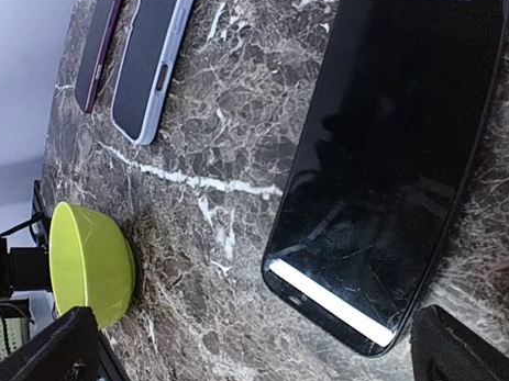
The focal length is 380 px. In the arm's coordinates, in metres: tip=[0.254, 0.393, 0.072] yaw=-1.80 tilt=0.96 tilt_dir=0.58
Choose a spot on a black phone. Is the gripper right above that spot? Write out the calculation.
Black phone: pixel (391, 142)
Spot straight below the gripper: (360, 295)
Gap right in the picture ~ 0.014 m
Gap up in the picture ~ 0.057 m
Picture right, in the arm's axes = (cos(yaw), sin(yaw)) = (cos(-1.80), sin(-1.80)) = (-0.227, -0.974)
Picture up, in the arm's axes = (-sin(yaw), cos(yaw)) = (0.974, -0.227)
Move = gap right * picture right + gap up * picture up = 0.014 * (-0.227, -0.974) + 0.057 * (0.974, -0.227) = (0.052, -0.027) m
New position = tip + move = (0.254, 0.393) + (0.052, -0.027) = (0.306, 0.366) m
Distance to move = sqrt(0.052**2 + (-0.027)**2) = 0.059 m
Lined up (within 0.02 m)? 0.059 >= 0.02, so no
